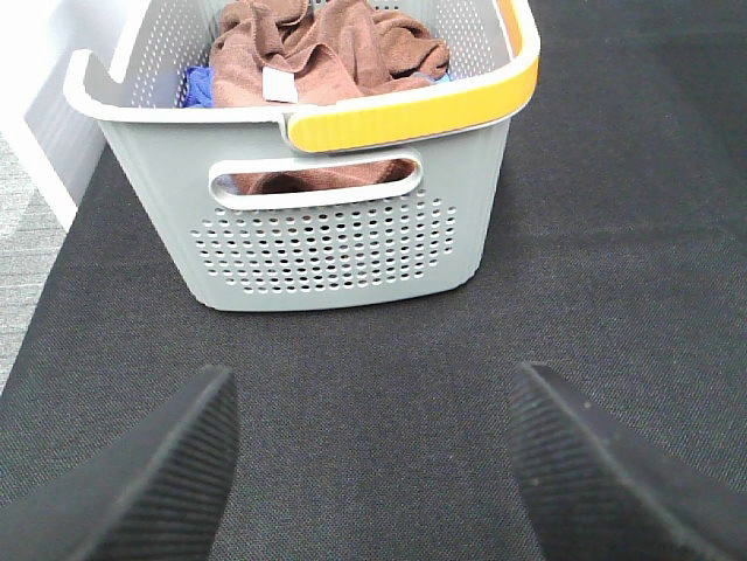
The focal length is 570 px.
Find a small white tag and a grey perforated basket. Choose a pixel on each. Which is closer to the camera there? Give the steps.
Small white tag: at (279, 88), depth ~ 46.8 cm
Grey perforated basket: at (339, 251), depth ~ 38.5 cm
Compare the depths: 38.5 < 46.8
Closer: grey perforated basket
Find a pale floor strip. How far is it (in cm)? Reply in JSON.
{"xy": [29, 270], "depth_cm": 129.8}
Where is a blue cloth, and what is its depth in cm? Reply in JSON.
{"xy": [196, 84], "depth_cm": 51.1}
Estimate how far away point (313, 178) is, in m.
0.369
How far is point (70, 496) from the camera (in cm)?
7.2
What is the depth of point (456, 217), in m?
0.379
